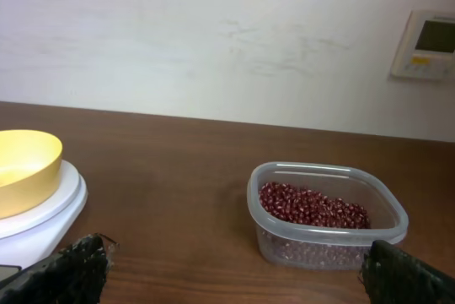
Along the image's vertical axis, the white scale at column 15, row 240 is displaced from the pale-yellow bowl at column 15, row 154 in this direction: down.
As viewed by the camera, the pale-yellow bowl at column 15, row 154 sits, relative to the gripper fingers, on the left.
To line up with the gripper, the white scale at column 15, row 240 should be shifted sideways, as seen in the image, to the right.
